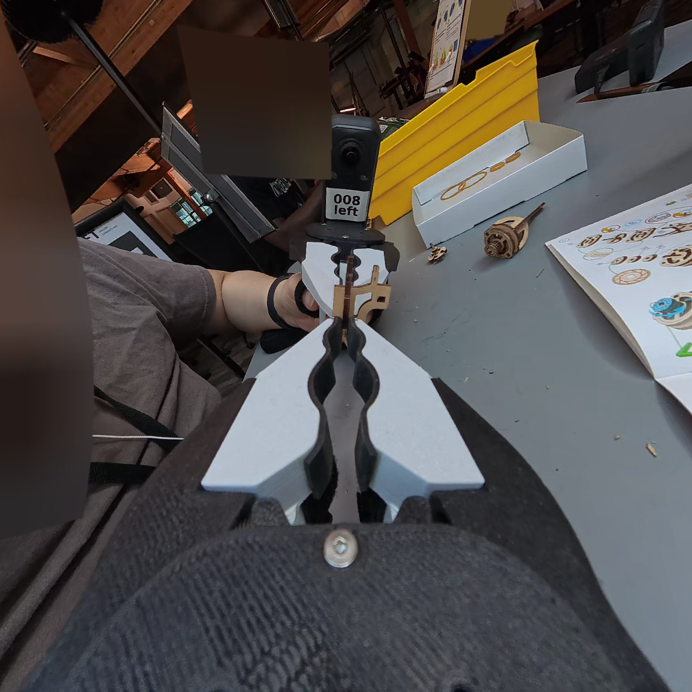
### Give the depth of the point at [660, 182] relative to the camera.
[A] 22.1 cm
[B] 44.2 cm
A

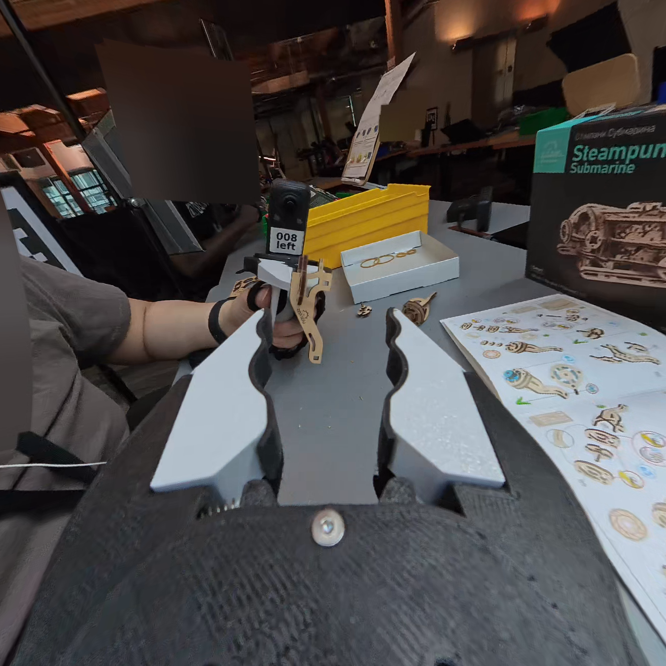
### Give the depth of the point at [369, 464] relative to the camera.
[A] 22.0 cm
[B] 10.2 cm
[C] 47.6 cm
A

